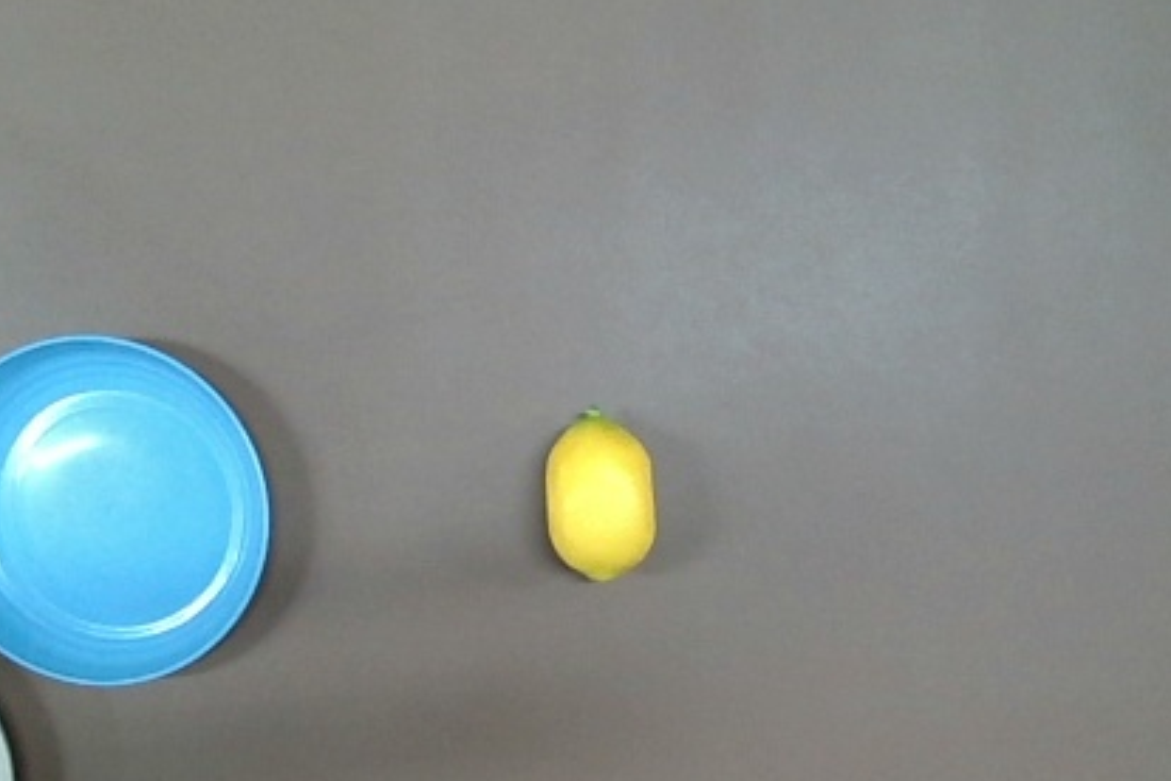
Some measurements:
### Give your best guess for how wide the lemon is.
2.2 inches

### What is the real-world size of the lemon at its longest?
3.6 inches

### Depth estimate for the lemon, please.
22.6 inches

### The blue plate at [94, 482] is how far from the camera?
24.7 inches

